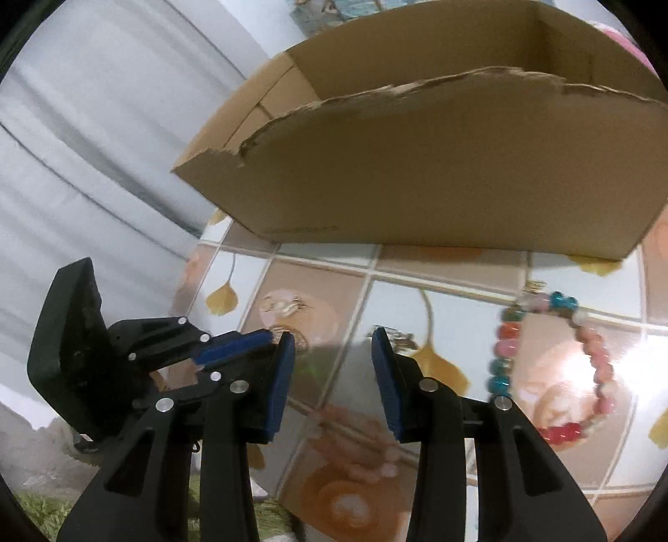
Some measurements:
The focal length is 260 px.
Prompt: how about pixel (489, 194), is it farther than 6cm from the camera
Response: yes

Prompt: how about pixel (311, 240), is it farther than 42cm from the camera
Response: no

Prompt: how about pixel (231, 229), is it farther than 62cm from the camera
Response: no

Prompt: how about pixel (335, 473), is it farther than 19cm from the camera
Response: no

Prompt: how about pixel (230, 96), is it farther than 41cm from the camera
Response: no

